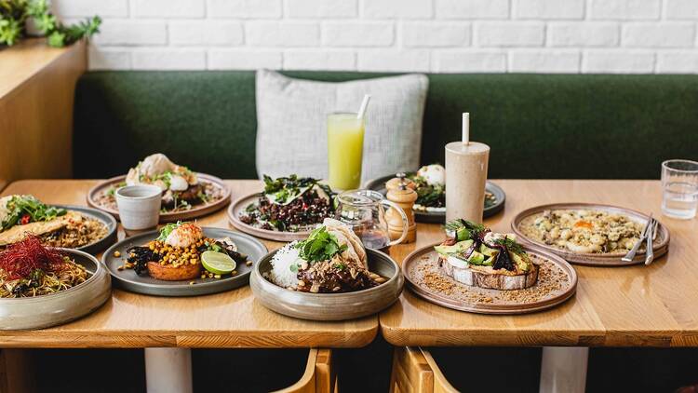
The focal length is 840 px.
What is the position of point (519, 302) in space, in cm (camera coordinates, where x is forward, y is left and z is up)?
(156, -32, -20)

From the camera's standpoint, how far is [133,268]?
172 centimetres

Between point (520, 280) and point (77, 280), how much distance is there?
2.79ft

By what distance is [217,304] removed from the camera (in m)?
1.59

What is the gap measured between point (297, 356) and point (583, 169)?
4.31ft

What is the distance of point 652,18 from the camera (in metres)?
3.23

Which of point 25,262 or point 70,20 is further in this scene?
point 70,20

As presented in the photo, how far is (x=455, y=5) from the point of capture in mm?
3197

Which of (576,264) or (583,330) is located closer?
(583,330)

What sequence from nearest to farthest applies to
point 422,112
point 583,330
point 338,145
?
point 583,330
point 338,145
point 422,112

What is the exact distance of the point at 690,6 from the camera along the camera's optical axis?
10.6ft

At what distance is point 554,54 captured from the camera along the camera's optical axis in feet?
10.7

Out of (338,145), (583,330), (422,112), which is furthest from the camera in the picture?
(422,112)

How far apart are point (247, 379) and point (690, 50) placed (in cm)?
212

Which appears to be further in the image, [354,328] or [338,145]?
[338,145]

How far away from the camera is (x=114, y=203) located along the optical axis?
216 centimetres

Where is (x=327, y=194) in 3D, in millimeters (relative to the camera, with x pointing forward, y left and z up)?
(2061, 54, 6)

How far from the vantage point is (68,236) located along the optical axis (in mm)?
1854

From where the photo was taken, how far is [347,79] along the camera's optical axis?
3.12 meters

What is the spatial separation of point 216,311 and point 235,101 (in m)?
1.66

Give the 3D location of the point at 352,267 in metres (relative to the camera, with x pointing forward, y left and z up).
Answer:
(1.56, -0.01, -0.13)

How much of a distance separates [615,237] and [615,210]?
0.92 feet

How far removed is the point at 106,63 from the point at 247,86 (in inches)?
24.2
